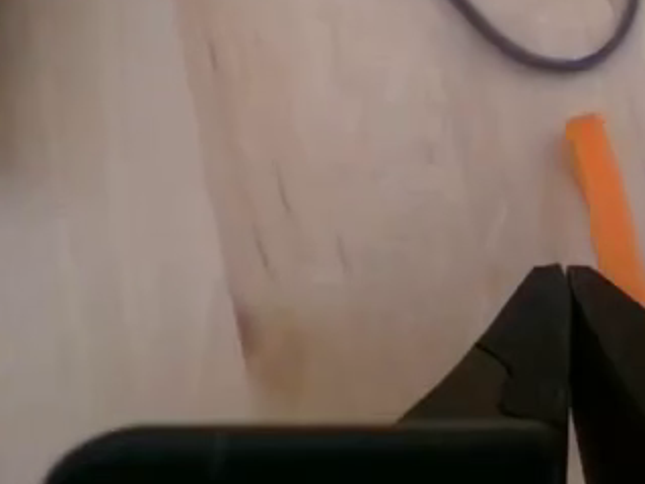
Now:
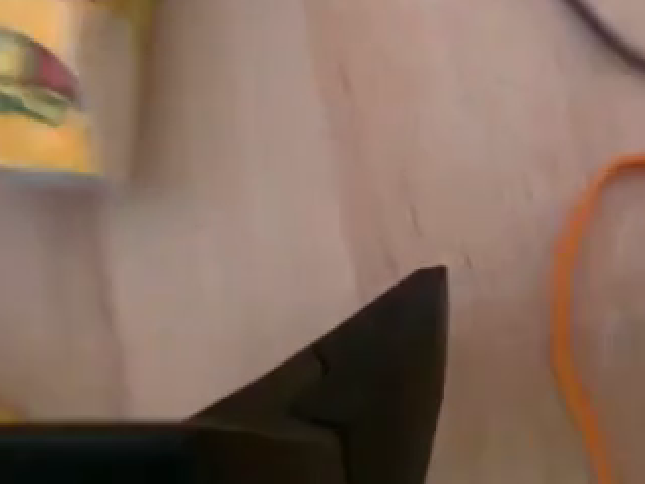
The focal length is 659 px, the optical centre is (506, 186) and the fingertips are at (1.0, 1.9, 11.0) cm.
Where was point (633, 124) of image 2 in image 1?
[511, 116]
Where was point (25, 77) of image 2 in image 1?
out of view
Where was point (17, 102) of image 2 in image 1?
out of view
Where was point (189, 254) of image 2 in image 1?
[40, 241]
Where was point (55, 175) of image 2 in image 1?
out of view
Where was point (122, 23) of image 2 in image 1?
out of view
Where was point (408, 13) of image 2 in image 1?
out of view
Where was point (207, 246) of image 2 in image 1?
[62, 232]
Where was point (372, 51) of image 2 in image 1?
[244, 32]
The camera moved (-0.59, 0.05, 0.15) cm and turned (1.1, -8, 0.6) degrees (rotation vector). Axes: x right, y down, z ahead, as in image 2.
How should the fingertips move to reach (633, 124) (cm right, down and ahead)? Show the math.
Match in image 1: (511, 116)
Lens distortion: small
Corrected for the turn = (511, 116) rotated by (-1.1, 8, -0.6) degrees = (603, 128)
Parallax in x = 603 - 633 = -30 px
Pixels from centre = 603 - 506 = 97 px
Depth = (focal length * move right - pixels from centre * move ahead) / parallax = (659 * (-0.59) - 97 * 0.15) / (-30) = (-388.81 - 14.55) / (-30) = -403.36 / (-30) = 13.4 cm
Right of the camera = (x - centre x) * depth / focal length = (633 - 506) * 13.4 / 659 = 2.6 cm
Down from the camera = (y - centre y) * depth / focal length = (124 - 186) * 13.4 / 659 = -1.3 cm
From the fingertips = (right, down, depth) - fingertips = (2.6, -1.3, 13.4) - (1.0, 1.9, 11.0) = (1.6, -3.2, 2.4) cm
Between the fingers? no
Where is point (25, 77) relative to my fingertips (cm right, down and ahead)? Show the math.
Match in image 1: out of view, so can't triangulate
Estimated depth ≈ 10.4 cm
Right of the camera = (x - centre x) * depth / focal length = (25 - 506) * 10.4 / 659 = -7.6 cm
Down from the camera = (y - centre y) * depth / focal length = (77 - 186) * 10.4 / 659 = -1.7 cm
From the fingertips = (right, down, depth) - fingertips = (-7.6, -1.7, 10.4) - (1.0, 1.9, 11.0) = (-8.6, -3.6, -0.6) cm
Between the fingers? no
